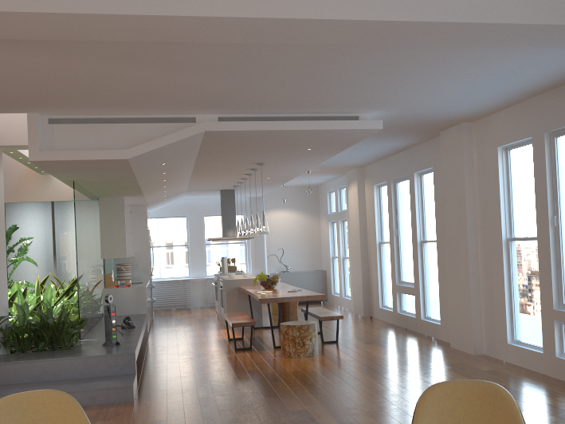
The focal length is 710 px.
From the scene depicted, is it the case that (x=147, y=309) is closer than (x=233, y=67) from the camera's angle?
No

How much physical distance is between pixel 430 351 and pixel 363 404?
2738mm

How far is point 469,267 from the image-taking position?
26.5 ft

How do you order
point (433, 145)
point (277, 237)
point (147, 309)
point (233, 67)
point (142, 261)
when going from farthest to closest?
point (277, 237)
point (142, 261)
point (147, 309)
point (433, 145)
point (233, 67)

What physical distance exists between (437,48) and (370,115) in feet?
8.52

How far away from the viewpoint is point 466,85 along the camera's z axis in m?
6.14

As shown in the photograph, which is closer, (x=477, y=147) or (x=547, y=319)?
(x=547, y=319)

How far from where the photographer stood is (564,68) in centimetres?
561

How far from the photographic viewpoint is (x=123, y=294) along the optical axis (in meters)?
11.4

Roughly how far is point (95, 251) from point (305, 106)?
511 cm

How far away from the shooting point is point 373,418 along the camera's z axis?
544 centimetres

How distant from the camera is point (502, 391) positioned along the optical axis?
10.1ft

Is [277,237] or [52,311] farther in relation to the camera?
[277,237]

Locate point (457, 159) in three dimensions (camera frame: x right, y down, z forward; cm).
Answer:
(208, -63, 831)

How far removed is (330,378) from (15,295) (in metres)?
3.97

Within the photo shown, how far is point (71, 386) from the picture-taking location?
22.1 ft

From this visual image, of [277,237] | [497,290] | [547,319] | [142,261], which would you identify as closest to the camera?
[547,319]

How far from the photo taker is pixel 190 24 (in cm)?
394

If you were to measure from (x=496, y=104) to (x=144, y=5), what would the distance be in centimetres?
437

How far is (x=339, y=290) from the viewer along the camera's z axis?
15.4 m

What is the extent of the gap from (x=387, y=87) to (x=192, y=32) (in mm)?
2460

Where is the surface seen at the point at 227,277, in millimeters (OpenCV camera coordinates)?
(-977, 1176, 12681)

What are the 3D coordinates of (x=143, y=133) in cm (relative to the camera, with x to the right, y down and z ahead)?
(-134, -76, 697)
